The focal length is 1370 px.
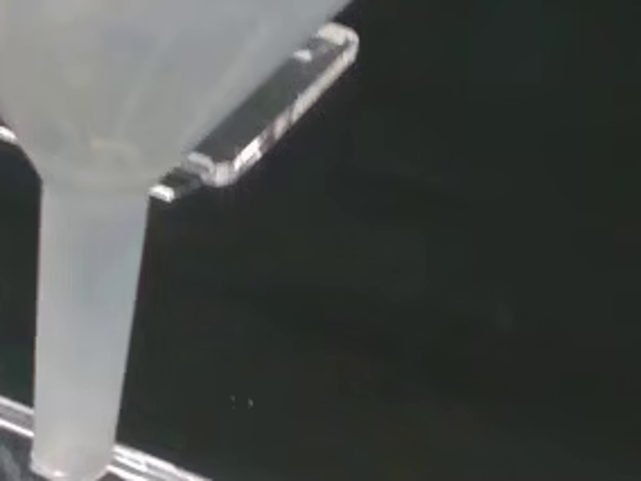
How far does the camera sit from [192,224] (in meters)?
0.564

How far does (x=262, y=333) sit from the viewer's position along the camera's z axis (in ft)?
1.684

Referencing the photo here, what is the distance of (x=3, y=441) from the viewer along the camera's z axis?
444mm

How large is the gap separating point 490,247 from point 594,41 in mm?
207

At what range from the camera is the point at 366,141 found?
0.635 m

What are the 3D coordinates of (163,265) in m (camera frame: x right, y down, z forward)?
(-0.061, 0.010, 0.539)

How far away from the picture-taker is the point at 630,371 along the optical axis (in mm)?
523

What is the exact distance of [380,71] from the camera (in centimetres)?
69.2

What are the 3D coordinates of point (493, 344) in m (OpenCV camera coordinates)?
(0.065, 0.039, 0.525)

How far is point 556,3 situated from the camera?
0.775 meters

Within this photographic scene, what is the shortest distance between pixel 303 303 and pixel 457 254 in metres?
0.076

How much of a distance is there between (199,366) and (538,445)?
0.121 meters

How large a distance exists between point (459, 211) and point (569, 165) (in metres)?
0.069

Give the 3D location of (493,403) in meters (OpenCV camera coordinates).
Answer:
(0.061, 0.058, 0.497)

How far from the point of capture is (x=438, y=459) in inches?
18.47

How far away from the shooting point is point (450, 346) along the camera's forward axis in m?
0.520

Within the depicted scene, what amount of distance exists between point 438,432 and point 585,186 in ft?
0.613
